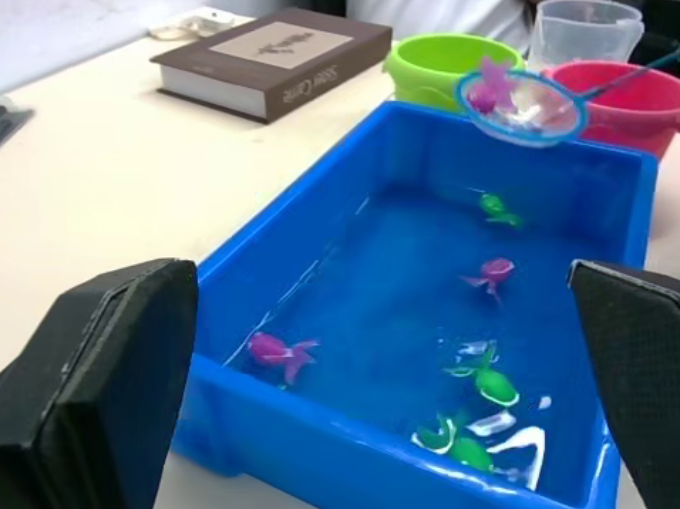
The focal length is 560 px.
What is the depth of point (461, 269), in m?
0.359
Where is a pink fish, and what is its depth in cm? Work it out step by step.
Pixel: (265, 347)
Edge pixels: (252, 354), (309, 363)
Apparent span = √((309 − 252)² + (363 − 354)²) = 58 px
Actual span ≈ 3.1 cm
Depth = focal length × actual span / apparent span = 560 × 3.1 / 58 = 29.9 cm
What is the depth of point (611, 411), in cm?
8.5
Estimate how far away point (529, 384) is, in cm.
28.3
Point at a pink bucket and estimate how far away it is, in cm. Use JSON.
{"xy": [640, 114], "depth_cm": 35.9}
